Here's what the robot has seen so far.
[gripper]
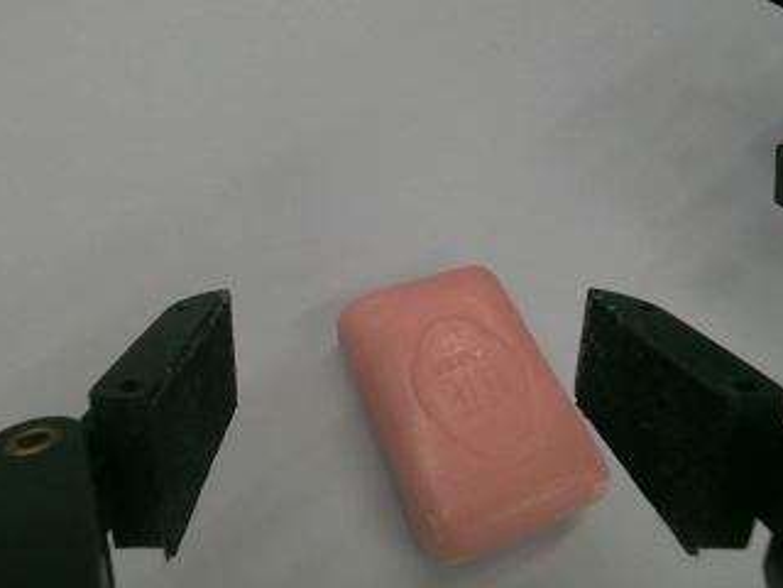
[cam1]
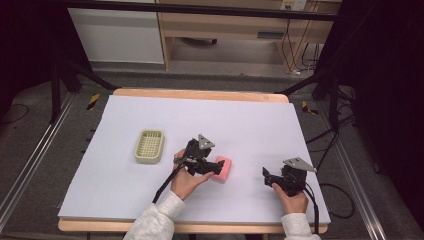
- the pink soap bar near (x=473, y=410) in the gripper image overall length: 7.4 centimeters
